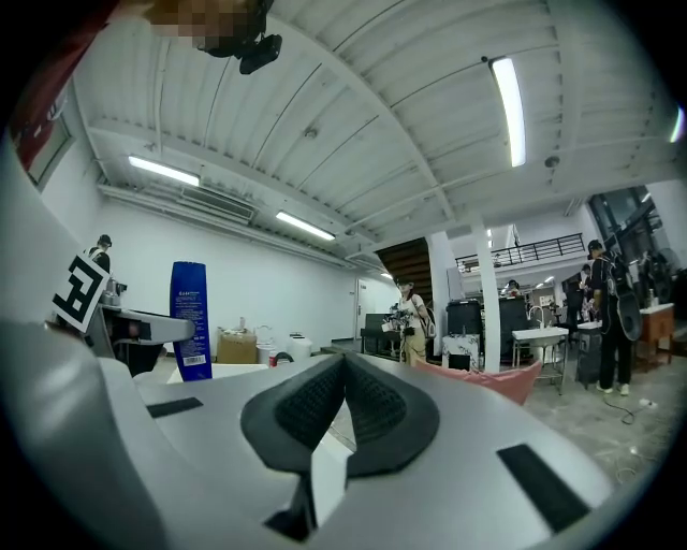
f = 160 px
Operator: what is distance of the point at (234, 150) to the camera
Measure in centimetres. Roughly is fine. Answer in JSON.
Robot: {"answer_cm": 151}
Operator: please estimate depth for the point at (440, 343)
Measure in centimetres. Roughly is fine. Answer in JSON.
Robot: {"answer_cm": 252}
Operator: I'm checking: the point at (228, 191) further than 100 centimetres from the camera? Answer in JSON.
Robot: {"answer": true}
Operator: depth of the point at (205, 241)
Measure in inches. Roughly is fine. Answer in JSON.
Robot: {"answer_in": 102}
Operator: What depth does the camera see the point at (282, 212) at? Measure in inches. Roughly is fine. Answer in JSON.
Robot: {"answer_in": 92}
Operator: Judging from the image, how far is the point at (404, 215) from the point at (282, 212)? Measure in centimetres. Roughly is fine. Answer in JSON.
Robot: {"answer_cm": 213}
